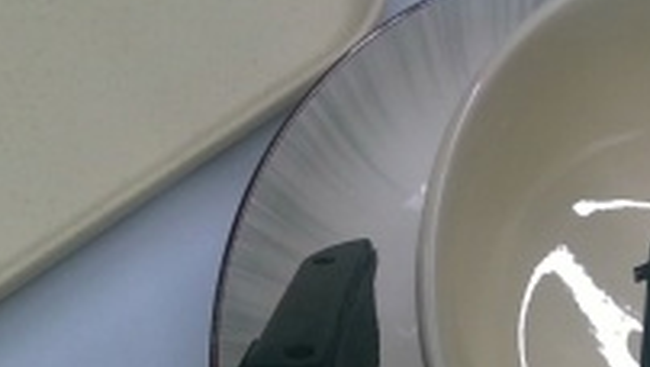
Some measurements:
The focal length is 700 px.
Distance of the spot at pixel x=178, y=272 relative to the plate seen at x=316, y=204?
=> approximately 1.5 in
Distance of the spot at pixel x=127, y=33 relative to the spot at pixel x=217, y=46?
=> approximately 0.9 in
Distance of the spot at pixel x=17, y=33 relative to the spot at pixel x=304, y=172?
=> approximately 3.3 in
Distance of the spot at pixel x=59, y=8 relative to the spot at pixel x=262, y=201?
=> approximately 3.2 in
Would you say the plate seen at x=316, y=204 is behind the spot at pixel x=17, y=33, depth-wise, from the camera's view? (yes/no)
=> no
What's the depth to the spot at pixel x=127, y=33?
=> approximately 7.4 in
